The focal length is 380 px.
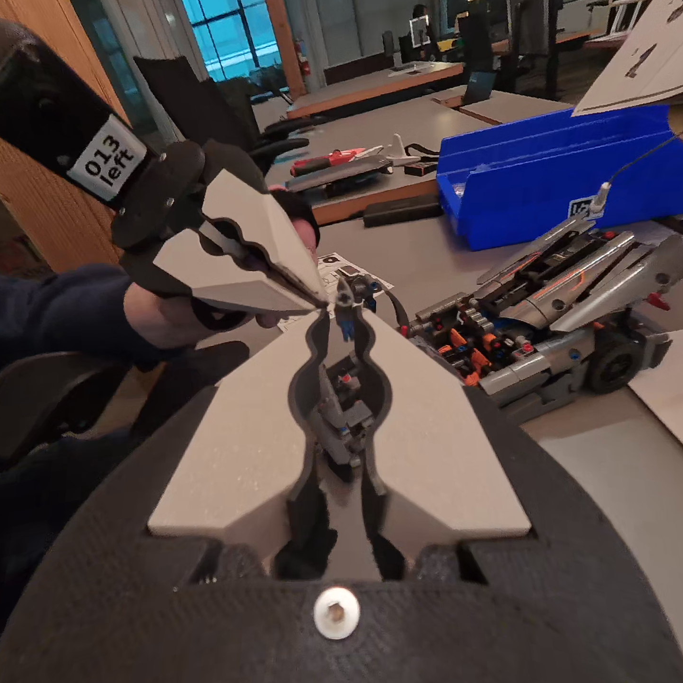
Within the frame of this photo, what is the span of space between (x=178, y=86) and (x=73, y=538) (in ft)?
5.204

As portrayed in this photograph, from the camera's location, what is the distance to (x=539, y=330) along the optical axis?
282 millimetres

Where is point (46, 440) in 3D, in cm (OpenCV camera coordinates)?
(-22.9, 7.8, 29.7)

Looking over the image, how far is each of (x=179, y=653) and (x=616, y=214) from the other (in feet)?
1.917

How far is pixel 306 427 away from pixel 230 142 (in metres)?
1.498

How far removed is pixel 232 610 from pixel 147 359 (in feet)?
1.279

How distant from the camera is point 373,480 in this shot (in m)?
0.072

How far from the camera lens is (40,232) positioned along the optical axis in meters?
0.622

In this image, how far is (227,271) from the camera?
0.172 metres

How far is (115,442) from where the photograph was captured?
516mm

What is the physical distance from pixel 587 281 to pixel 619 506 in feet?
0.481

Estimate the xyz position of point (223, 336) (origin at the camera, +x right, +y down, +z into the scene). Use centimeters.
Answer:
(-15.2, -0.5, 49.1)

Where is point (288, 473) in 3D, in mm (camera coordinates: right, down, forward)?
(-10, 25, 72)

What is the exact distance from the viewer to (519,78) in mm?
4661

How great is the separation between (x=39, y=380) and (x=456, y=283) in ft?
1.394

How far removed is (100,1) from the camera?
347.8 cm

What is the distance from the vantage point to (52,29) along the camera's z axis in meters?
0.532

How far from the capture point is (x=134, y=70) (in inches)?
145.35
